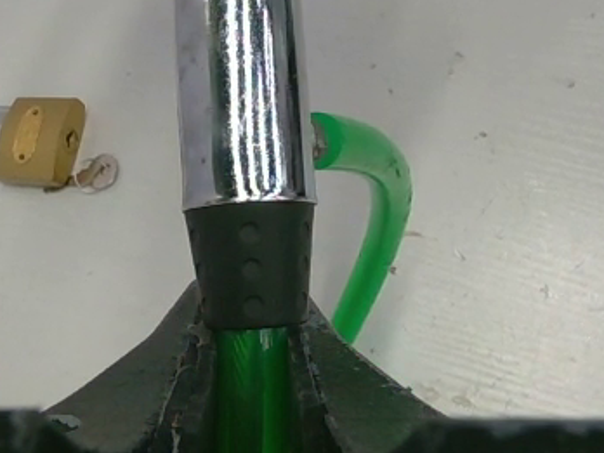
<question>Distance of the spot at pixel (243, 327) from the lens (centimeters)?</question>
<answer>10.4 cm</answer>
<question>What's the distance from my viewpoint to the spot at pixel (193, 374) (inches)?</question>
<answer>3.6 in</answer>
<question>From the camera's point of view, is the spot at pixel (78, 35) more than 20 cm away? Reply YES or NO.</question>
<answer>YES</answer>
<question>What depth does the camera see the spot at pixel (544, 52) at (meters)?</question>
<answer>0.312 m</answer>
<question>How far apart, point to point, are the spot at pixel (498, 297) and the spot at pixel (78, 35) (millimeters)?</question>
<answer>268 mm</answer>
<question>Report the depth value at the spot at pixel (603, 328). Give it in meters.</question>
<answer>0.269 m</answer>
